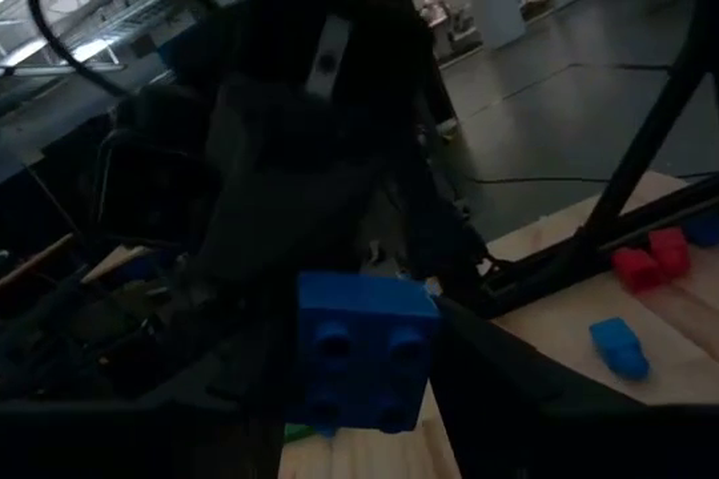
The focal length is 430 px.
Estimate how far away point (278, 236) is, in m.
0.116
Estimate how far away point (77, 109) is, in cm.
385.2
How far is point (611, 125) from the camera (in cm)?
280.1
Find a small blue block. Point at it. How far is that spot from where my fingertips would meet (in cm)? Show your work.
Where the fingertips would meet: pixel (369, 318), depth ≈ 11.0 cm
Small blue block: pixel (614, 338), depth ≈ 41.7 cm
Ahead = object depth - fingertip depth = 41.7 - 11.0 = 30.7 cm
Right of the fingertips ≈ 26.8 cm
Down from the fingertips ≈ 7.4 cm
Total distance = sqrt(ahead^2 + right^2 + down^2) = sqrt(30.7^2 + 26.8^2 + 7.4^2) = 41.4 cm
